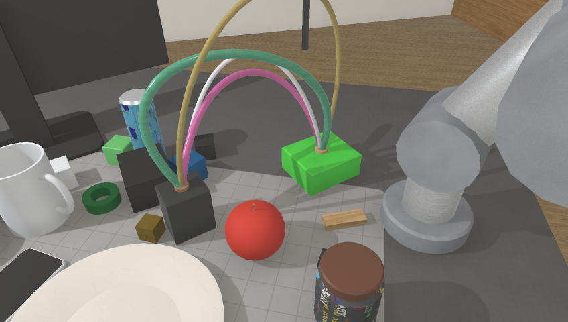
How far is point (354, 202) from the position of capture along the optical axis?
62.3 cm

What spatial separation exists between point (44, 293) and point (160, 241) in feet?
0.499

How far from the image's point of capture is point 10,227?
56.2 centimetres

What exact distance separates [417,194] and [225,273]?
0.284m

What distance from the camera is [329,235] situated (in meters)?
0.569

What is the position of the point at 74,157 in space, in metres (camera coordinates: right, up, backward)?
(-0.395, 0.007, -0.717)

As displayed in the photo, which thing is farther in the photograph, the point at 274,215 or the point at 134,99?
the point at 134,99

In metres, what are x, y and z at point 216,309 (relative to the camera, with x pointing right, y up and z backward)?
(-0.081, -0.177, -0.454)

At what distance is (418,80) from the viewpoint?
2754 mm

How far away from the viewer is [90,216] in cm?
60.4

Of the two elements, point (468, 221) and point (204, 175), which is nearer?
point (468, 221)

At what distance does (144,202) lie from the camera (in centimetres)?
60.4

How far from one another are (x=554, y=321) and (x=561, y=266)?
0.315 feet

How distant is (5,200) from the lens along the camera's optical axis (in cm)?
52.1

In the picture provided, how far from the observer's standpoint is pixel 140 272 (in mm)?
510

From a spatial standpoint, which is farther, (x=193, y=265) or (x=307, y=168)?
(x=307, y=168)

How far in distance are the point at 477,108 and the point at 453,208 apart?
167mm
